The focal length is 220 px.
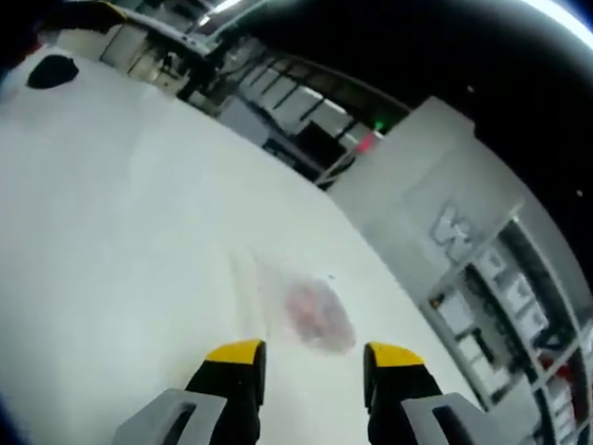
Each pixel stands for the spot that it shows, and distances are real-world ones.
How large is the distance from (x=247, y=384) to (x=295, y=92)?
5.145 meters

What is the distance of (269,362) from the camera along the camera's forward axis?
130 mm

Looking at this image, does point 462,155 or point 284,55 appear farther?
point 284,55

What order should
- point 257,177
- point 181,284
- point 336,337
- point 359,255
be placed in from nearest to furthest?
point 181,284, point 336,337, point 257,177, point 359,255

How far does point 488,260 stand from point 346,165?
192.2cm

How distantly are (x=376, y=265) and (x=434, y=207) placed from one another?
6.804 ft

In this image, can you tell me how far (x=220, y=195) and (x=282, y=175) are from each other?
13.76 inches

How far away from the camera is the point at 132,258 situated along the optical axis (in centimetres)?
11.1

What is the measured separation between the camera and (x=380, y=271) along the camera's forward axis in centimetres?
66.2

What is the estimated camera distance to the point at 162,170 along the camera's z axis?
19.8 cm

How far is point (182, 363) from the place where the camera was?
8.9cm

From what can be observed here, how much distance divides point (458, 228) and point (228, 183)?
259.5 cm

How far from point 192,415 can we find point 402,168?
108.06 inches

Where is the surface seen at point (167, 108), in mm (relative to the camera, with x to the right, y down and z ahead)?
(-243, -219, 332)

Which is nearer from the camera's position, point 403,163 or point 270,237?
point 270,237

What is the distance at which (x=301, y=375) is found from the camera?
5.45 inches

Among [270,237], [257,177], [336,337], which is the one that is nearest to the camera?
[336,337]

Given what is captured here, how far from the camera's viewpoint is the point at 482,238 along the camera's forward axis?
6.165ft

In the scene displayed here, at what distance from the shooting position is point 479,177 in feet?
6.529

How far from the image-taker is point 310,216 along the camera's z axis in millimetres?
498

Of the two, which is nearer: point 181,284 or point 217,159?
point 181,284

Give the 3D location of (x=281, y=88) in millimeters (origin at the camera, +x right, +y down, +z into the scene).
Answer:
(-374, -3122, 4537)

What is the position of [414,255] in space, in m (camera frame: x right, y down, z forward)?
(1.333, 0.352, 2.267)
